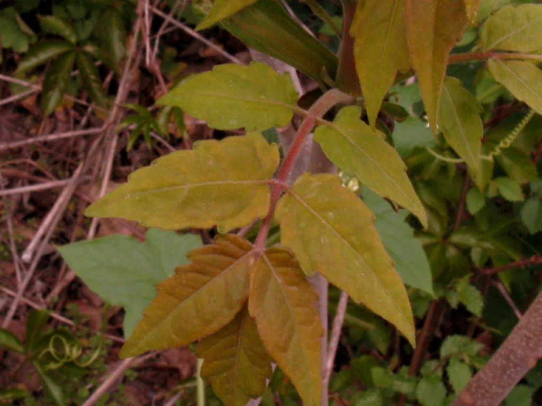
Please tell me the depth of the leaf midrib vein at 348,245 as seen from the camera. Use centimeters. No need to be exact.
24 cm.
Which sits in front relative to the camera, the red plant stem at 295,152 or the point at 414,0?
The point at 414,0.
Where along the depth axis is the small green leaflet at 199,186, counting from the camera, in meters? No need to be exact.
0.25 m.
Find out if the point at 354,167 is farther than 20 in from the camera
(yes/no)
No.
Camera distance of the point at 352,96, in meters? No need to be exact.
0.29 m.
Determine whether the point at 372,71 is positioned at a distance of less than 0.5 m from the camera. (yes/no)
Yes.
